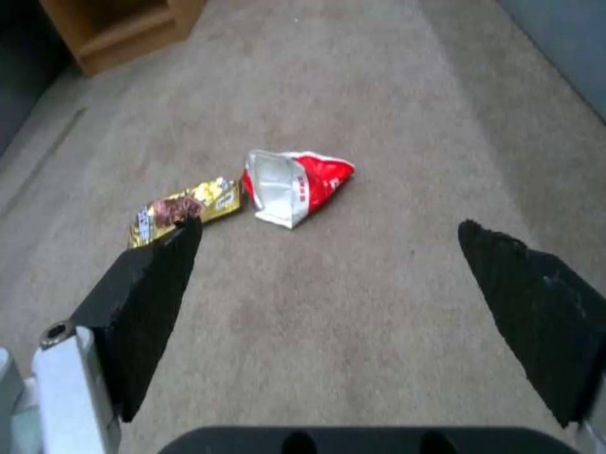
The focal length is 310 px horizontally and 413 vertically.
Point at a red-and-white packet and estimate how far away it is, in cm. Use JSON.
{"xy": [297, 186], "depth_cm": 41.5}
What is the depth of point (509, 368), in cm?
26.9
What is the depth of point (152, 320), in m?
0.09
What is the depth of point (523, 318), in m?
0.09
